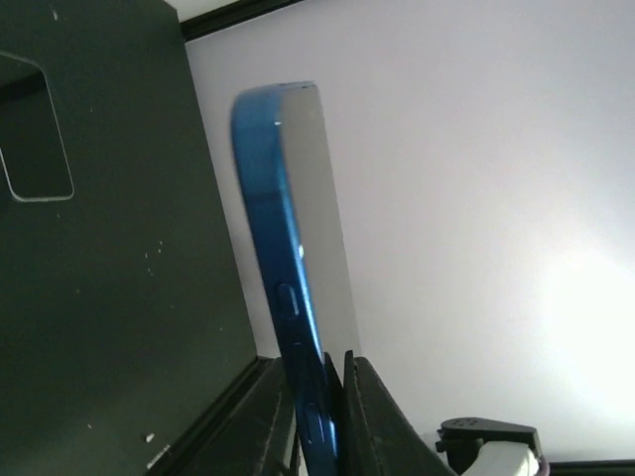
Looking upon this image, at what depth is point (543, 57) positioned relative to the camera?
674mm

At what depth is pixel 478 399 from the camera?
777 millimetres

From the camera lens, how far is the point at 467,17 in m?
0.69

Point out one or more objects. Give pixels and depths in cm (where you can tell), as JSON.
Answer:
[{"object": "grey-reflecting screen", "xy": [322, 218]}, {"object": "blue phone case", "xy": [274, 228], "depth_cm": 6.8}]

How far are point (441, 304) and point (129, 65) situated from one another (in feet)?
2.22

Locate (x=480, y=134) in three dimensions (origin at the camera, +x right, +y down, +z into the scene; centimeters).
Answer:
(29.6, -19.5, 71.0)

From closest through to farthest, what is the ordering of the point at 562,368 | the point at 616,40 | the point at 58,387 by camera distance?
the point at 58,387 < the point at 616,40 < the point at 562,368

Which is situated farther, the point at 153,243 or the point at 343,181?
the point at 343,181

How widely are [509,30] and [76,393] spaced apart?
0.84 meters

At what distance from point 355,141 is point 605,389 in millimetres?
663

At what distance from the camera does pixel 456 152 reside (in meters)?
0.72

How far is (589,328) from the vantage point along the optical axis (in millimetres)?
714

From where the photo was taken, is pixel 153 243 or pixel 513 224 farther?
pixel 513 224

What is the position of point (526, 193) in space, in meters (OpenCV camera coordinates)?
(0.379, -0.086, 0.707)

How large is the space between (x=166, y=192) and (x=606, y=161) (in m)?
0.75

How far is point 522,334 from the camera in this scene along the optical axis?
741 millimetres

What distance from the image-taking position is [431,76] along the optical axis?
2.345ft

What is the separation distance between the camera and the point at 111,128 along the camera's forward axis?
51.8 cm
